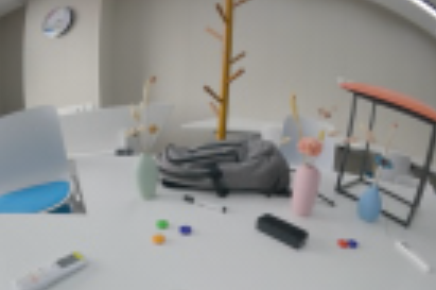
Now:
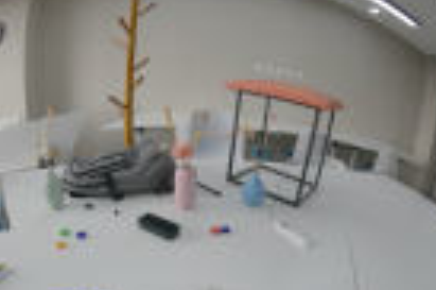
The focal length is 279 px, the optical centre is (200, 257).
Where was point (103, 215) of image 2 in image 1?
[208, 210]
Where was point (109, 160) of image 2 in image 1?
[213, 151]
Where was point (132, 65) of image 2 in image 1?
[228, 57]
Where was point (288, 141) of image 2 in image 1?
[367, 160]
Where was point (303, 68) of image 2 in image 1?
[383, 85]
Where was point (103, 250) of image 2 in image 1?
[216, 251]
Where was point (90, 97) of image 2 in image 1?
[169, 94]
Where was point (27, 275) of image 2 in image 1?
[112, 272]
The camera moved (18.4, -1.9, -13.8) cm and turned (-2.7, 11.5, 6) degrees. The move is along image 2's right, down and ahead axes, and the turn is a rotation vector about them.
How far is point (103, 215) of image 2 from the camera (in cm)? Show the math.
Same point in image 1: (208, 210)
Lens distortion: too large to triangulate
Depth by eye ≈ 92.7 cm
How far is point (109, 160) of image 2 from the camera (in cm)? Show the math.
Same point in image 1: (213, 151)
Lens distortion: too large to triangulate
Depth by eye ≈ 100.8 cm
